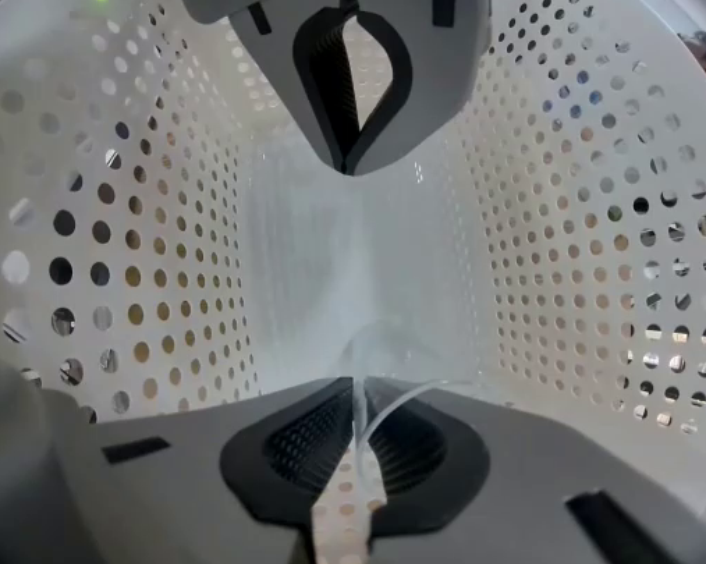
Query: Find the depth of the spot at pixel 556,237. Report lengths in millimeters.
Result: 135 millimeters
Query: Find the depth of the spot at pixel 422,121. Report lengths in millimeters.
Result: 79 millimeters
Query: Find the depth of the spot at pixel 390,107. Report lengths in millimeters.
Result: 78 millimeters
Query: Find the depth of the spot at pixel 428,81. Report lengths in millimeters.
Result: 61 millimeters
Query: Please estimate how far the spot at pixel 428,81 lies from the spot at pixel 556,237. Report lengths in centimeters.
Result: 16.9 centimeters
